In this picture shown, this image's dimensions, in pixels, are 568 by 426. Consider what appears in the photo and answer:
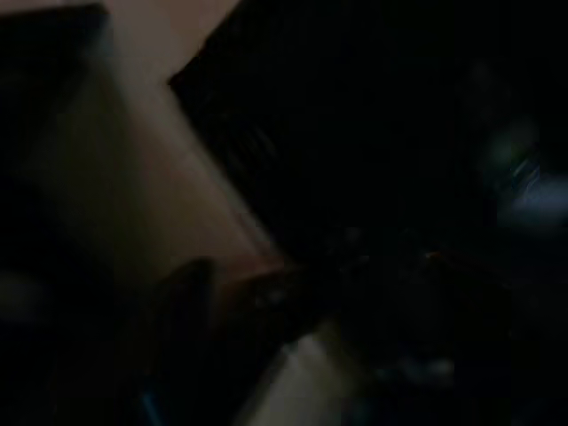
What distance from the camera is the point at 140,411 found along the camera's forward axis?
0.092m
